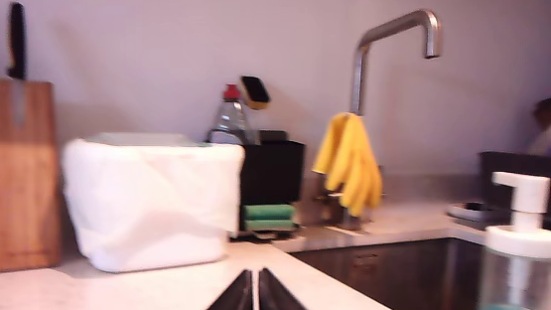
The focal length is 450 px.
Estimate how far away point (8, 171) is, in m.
0.547
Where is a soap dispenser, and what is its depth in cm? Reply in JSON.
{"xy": [514, 308], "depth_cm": 38.4}
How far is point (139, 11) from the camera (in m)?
0.752
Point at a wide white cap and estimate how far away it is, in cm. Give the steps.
Pixel: (521, 238)
Endpoints: (517, 256), (527, 175)
Size in pixels = √((527 − 517)² + (256 − 175)²) = 82 px
Real size ≈ 7.0 cm
Depth = focal length × real size / size in pixels = 450 × 7.0 / 82 = 38.4 cm
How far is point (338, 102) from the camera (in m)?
0.971
